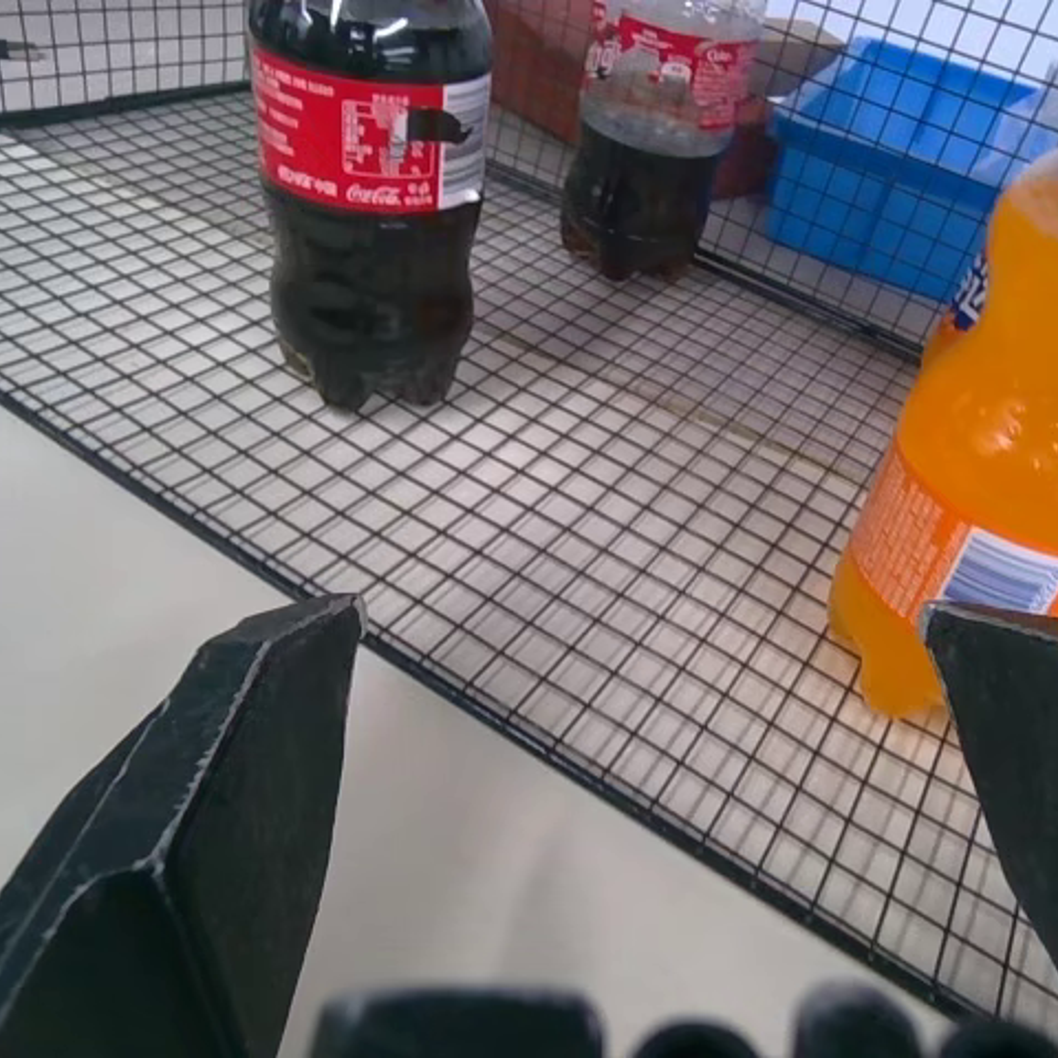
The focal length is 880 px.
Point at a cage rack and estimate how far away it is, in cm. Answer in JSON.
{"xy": [591, 545], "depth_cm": 24.6}
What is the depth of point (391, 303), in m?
0.247
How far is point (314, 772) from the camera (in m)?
0.083
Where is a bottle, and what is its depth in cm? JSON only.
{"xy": [371, 87], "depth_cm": 20.9}
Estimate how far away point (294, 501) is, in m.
0.235
